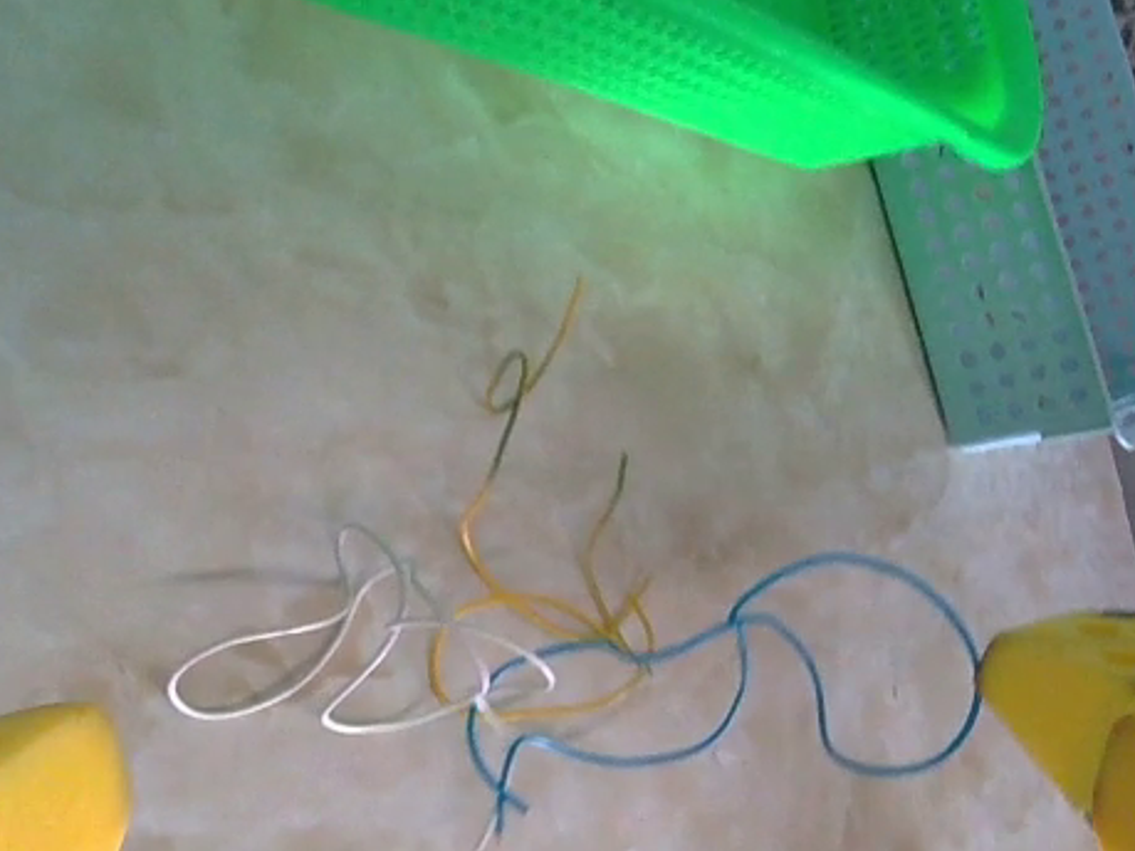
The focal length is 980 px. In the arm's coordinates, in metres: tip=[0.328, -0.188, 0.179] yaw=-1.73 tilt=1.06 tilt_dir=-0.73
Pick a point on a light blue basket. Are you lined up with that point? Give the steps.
Light blue basket: pixel (1059, 320)
Going straight down, the gripper lands at: (68, 767)
Offset right in the image ≈ 0.360 m
Offset up in the image ≈ 0.198 m
Image right, in the arm's axes = (cos(yaw), sin(yaw)) = (cos(-1.73), sin(-1.73)) = (-0.159, -0.987)
Image up, in the arm's axes = (-sin(yaw), cos(yaw)) = (0.987, -0.159)
Move = offset right × image right + offset up × image up = 0.360 × (-0.159, -0.987) + 0.198 × (0.987, -0.159) = (0.138, -0.387) m
Goal = tip + move = (0.328, -0.188) + (0.138, -0.387) = (0.466, -0.575) m
Distance to move = √(0.138² + (-0.387)²) = 0.411 m
Lined up (within 0.02 m)? 0.411 ≥ 0.02, so no
